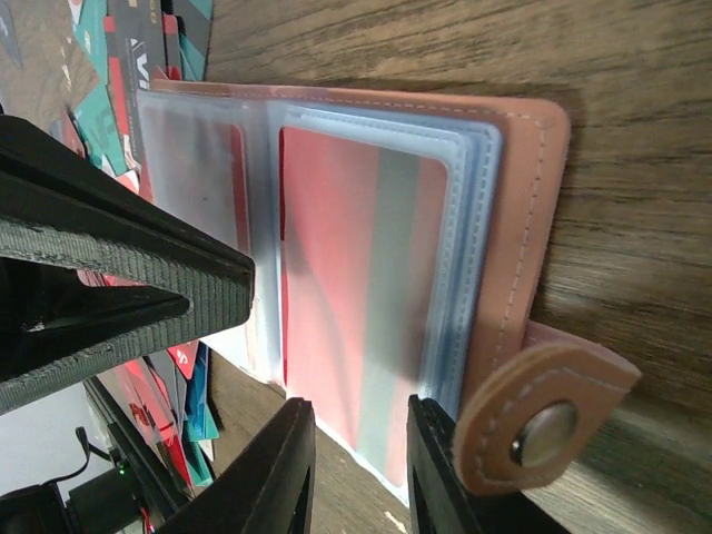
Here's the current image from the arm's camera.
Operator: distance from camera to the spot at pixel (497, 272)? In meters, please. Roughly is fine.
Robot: 0.08 meters
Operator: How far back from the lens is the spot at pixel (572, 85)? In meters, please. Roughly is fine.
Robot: 0.07 meters
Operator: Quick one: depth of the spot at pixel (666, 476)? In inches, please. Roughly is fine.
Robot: 3 inches
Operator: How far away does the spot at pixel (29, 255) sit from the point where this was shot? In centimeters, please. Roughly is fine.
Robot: 9 centimeters
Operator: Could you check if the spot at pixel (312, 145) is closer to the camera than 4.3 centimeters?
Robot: no
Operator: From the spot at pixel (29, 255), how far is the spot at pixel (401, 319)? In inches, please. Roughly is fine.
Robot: 3 inches
